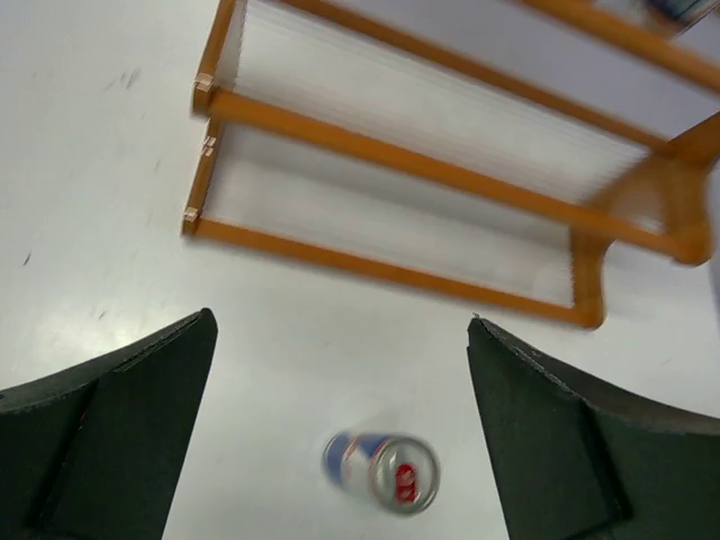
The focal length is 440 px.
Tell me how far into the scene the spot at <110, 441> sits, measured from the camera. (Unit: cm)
Looks like 8.8 cm.
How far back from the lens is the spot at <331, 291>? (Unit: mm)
Somewhere near 465 mm.
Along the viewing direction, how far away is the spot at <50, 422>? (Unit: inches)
Roughly 2.8 in from the viewpoint.
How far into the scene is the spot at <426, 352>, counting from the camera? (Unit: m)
Roughly 0.481 m from the viewpoint.
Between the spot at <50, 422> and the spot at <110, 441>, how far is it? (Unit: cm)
Straight line: 2.0 cm.
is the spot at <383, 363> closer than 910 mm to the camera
yes
